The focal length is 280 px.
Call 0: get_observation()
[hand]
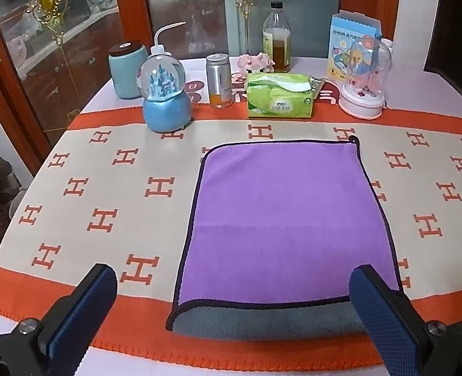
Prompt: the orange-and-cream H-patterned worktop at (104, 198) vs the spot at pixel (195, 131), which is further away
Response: spot at pixel (195, 131)

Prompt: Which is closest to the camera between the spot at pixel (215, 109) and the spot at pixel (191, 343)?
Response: spot at pixel (191, 343)

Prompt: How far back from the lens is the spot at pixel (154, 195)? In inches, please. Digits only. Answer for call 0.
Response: 17.7

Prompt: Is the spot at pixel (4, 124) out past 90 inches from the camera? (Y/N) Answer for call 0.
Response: N

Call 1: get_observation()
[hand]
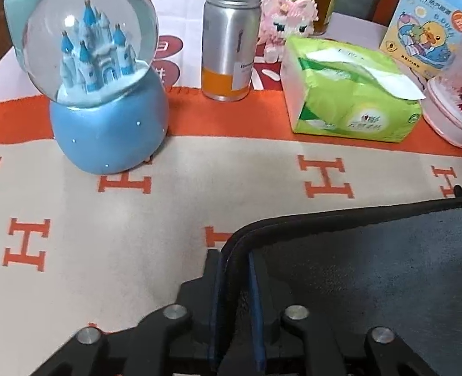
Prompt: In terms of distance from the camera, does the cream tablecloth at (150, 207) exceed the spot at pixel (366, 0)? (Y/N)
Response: N

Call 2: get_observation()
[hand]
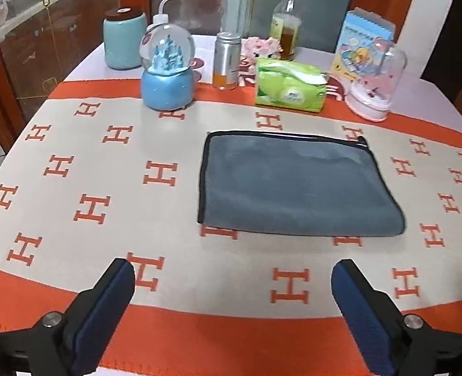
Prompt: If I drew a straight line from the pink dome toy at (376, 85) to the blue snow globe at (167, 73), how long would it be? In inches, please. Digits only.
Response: 16.6

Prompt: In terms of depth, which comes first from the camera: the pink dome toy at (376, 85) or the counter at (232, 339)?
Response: counter

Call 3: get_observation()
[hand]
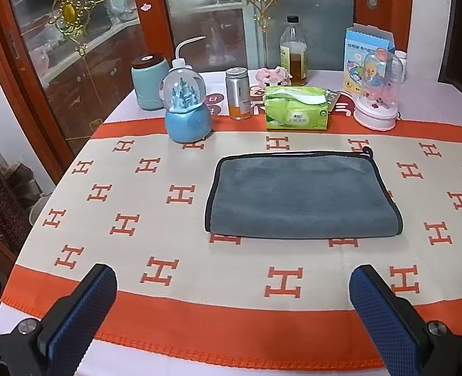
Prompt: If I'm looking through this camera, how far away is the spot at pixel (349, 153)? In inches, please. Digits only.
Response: 19.9

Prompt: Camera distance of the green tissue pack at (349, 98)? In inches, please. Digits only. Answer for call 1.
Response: 8.8

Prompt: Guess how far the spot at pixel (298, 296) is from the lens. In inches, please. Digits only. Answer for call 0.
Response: 12.5

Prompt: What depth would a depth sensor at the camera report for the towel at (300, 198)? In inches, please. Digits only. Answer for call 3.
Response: 17.2

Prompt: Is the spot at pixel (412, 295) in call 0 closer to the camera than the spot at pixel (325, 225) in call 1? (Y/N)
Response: N

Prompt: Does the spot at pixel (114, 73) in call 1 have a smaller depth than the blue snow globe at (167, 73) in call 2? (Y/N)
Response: Y

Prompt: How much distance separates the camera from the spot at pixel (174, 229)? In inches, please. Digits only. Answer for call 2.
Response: 13.6

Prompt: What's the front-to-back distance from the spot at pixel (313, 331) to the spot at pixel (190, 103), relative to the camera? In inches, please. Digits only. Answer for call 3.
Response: 10.2

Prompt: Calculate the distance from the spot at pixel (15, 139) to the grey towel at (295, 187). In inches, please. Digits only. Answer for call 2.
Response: 54.8

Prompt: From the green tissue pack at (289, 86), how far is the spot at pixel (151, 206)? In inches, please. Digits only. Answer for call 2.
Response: 13.0

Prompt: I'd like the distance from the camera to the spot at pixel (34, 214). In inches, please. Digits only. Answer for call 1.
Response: 7.8

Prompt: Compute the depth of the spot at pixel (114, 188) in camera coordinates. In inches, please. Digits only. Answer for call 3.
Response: 20.5

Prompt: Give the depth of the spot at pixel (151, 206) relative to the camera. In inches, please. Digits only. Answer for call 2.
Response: 14.3

